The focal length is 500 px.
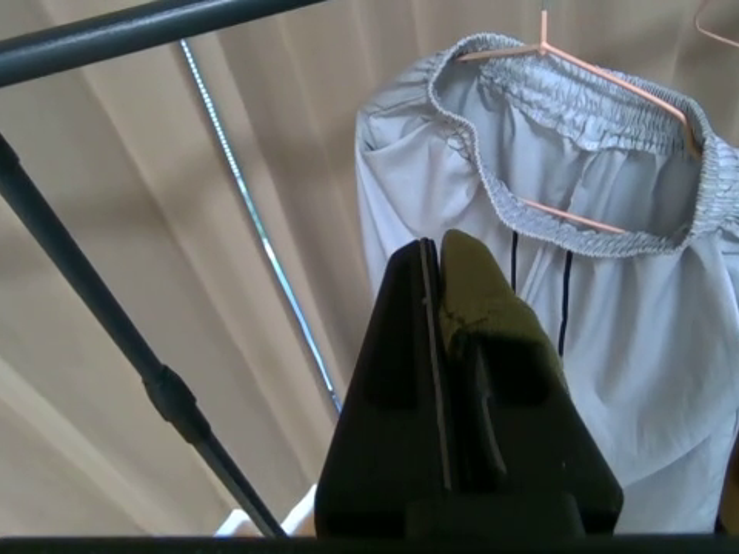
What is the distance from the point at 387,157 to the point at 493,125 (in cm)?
11.6

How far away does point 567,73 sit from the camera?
0.370 metres

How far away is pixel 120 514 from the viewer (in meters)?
1.075

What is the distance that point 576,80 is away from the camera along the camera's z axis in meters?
0.369

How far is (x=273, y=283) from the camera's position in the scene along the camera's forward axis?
2.468 feet

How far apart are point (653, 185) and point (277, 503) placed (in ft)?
3.407

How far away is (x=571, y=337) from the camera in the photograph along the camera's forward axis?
0.499 m

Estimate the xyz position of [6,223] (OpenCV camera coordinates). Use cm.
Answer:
(-43.4, -6.4, 62.5)

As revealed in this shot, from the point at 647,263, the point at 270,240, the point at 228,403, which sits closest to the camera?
the point at 647,263

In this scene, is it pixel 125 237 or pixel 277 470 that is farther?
pixel 277 470

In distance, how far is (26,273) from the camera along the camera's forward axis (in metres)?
0.671

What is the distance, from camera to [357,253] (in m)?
0.801

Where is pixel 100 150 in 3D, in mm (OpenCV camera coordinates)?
(-315, -150, 607)

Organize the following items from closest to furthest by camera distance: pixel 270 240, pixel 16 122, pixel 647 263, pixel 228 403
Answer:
pixel 647 263 < pixel 16 122 < pixel 270 240 < pixel 228 403

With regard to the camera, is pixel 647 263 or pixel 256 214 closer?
pixel 647 263

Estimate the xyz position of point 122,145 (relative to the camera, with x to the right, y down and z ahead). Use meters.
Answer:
(-0.297, -0.159, 0.621)

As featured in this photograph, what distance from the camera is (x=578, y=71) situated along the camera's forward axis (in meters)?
0.365

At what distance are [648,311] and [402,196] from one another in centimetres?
26.3

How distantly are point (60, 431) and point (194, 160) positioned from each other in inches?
21.28

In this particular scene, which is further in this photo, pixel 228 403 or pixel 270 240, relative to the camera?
pixel 228 403

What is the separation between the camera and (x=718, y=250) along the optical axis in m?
0.334

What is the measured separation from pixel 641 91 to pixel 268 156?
1.407ft

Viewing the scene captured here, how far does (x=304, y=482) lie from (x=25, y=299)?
729 mm
